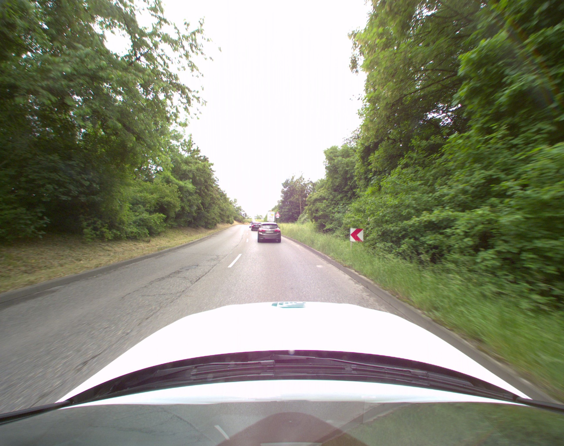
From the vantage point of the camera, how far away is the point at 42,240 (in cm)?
728

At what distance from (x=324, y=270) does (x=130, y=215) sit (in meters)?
10.3

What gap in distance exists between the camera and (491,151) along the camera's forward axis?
428 cm

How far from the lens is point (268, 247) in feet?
41.5

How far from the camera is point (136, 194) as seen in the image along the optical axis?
1402 cm

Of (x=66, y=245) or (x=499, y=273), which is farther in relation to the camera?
(x=66, y=245)

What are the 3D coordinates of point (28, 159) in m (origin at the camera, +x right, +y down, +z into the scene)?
(-7.98, -1.91, 6.53)

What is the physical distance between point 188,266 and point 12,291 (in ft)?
12.2

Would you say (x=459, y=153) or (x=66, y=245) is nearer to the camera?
(x=459, y=153)

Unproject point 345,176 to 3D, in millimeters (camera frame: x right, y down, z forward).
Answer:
(4799, -3629, 17010)

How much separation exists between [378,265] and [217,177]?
21184 millimetres

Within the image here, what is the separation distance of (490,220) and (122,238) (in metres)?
13.3

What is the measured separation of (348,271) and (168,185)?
16.9m

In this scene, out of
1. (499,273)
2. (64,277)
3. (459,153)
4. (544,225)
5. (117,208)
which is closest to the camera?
(544,225)

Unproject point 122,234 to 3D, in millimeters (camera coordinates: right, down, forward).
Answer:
(-7973, 596, 10287)

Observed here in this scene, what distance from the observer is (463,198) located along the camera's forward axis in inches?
172

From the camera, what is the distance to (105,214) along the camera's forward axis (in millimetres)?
9426

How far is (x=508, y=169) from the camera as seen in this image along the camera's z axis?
369 cm

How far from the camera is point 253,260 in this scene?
8.56m

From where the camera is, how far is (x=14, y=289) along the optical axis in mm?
4408

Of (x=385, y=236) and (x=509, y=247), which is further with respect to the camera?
(x=385, y=236)

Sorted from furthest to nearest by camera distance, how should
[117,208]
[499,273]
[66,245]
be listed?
[117,208] > [66,245] > [499,273]

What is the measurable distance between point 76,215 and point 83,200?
27.1 inches
